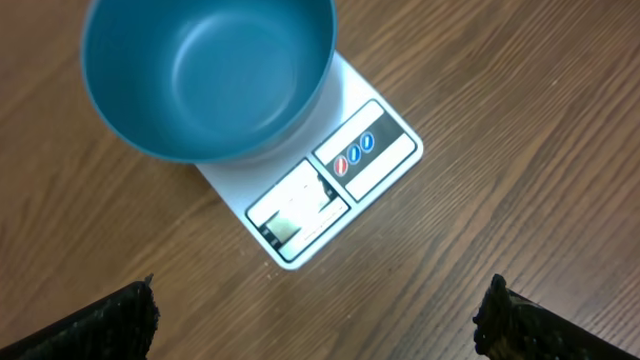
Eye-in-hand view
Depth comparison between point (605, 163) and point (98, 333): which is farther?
I think point (605, 163).

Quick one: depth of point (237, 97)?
Looks like 27.4 cm.

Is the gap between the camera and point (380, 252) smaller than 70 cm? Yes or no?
Yes.

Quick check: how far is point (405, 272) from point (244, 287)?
approx 13.4 cm

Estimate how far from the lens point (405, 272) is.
About 27.6 cm from the camera.

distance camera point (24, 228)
About 32.2 cm.

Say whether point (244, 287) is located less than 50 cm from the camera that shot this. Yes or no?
Yes.

